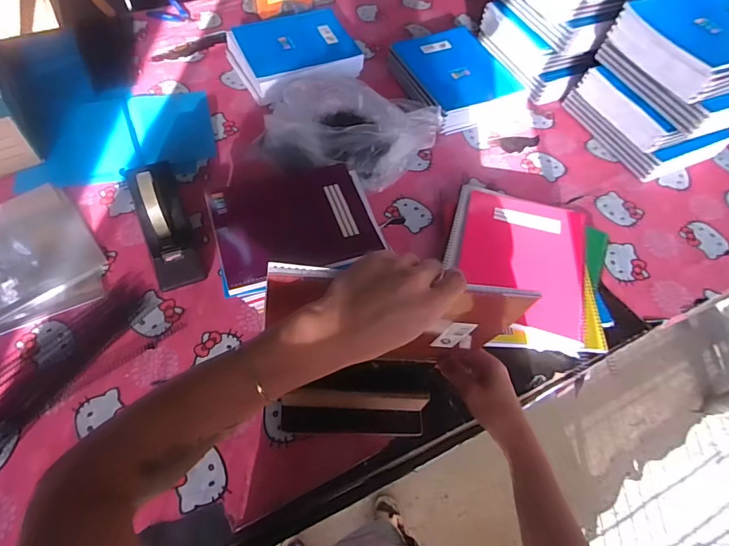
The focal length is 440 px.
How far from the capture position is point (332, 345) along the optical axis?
336 mm

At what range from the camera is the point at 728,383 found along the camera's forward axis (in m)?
1.930

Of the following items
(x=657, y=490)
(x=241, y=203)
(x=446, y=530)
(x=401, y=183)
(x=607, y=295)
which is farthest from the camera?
(x=657, y=490)

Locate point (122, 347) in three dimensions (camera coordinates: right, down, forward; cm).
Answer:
(-37.1, 11.5, 64.1)

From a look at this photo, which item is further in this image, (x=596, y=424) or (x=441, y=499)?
(x=596, y=424)

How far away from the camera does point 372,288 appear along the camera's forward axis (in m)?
0.347

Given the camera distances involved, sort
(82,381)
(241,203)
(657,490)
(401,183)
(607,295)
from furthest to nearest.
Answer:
1. (657,490)
2. (401,183)
3. (607,295)
4. (241,203)
5. (82,381)

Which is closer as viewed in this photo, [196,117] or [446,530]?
[196,117]

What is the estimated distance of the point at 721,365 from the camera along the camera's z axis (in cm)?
195.1

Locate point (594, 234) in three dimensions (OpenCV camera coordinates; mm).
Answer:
(411, -69, 836)

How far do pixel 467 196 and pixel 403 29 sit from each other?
636mm

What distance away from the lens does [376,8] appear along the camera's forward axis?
1218mm

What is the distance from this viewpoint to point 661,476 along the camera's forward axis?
166.8 centimetres

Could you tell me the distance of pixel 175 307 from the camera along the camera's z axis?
688mm

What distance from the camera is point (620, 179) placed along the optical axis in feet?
3.210

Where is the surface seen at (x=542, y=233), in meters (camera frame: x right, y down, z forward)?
(0.308, -0.070, 0.803)

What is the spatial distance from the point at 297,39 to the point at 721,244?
3.196 feet

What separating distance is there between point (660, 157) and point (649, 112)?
4.61 inches

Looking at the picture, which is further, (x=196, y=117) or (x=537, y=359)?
(x=196, y=117)

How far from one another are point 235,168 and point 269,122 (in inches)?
4.44

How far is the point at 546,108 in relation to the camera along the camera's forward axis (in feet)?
3.533

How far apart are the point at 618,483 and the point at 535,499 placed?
1.404m

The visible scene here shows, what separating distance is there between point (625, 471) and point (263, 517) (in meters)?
1.544
